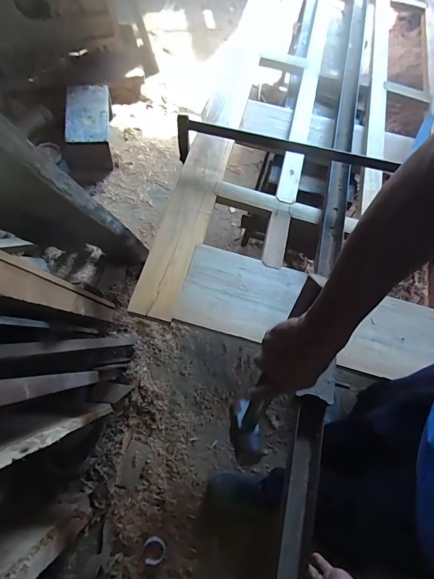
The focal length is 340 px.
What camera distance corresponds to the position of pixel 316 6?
1588mm

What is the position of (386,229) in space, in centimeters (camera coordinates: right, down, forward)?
(16.8, -5.9, 33.7)

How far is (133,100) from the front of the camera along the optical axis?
1.898 metres

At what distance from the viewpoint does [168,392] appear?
118.3cm

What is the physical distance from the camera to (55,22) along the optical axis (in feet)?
5.167

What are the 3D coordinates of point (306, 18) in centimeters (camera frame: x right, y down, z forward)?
(40.6, -123.1, 154.7)

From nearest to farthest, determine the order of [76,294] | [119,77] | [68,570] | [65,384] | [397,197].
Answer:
1. [397,197]
2. [65,384]
3. [76,294]
4. [68,570]
5. [119,77]

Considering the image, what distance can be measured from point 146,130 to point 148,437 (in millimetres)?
1519

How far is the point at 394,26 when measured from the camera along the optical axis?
2.080 m

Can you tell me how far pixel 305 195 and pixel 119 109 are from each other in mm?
1337

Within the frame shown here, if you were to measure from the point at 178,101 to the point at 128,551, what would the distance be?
2054mm

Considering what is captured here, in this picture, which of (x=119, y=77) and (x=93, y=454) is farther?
(x=119, y=77)

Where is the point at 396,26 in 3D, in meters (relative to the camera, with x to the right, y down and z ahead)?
(1.095, -1.606, 2.078)

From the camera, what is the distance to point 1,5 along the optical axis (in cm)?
147.0

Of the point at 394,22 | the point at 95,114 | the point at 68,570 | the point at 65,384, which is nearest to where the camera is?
the point at 65,384

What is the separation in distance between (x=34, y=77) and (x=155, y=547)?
2.137 meters

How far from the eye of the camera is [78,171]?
1.582 meters

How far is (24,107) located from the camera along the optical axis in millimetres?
1809

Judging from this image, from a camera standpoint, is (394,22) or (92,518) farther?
(394,22)

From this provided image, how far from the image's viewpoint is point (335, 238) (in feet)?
2.858

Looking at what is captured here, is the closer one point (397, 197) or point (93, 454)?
point (397, 197)

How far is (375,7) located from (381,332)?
1868mm

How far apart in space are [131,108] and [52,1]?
52.7 cm
